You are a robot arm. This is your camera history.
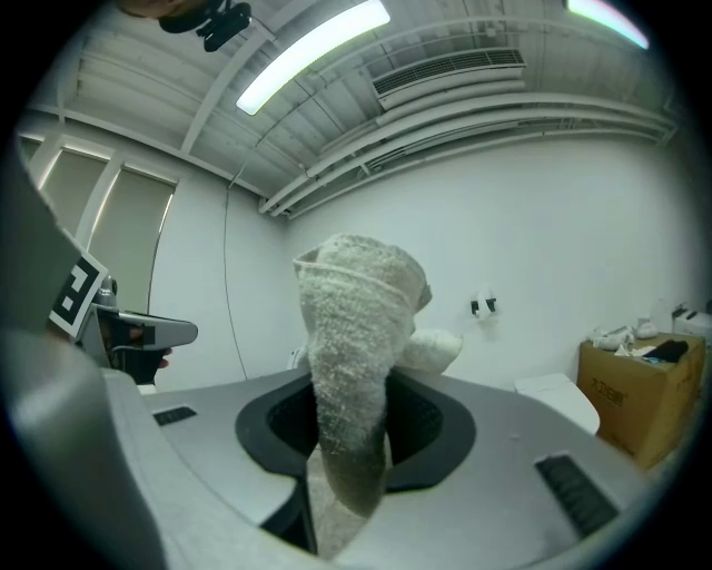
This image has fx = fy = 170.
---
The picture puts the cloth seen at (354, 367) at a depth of 0.07 m.
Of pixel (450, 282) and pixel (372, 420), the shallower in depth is pixel (372, 420).
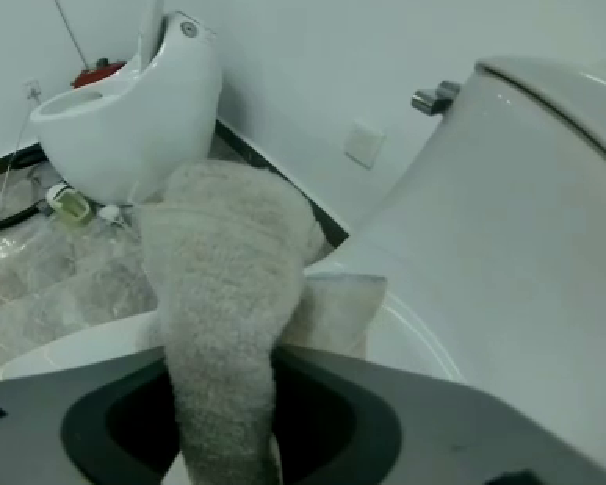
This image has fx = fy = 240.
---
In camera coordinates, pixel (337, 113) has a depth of 0.60 m.
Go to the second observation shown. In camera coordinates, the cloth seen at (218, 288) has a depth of 0.07 m.
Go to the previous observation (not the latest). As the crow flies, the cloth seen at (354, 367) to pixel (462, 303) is 1.46 m.
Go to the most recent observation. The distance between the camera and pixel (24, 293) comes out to 0.40 m.
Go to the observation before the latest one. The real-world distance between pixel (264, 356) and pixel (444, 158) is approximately 3.08 m.
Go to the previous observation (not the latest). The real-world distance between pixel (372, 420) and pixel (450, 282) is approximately 1.46 m.
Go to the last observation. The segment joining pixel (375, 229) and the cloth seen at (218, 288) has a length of 0.21 m.
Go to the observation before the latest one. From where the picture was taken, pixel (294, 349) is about 2.12 m away.
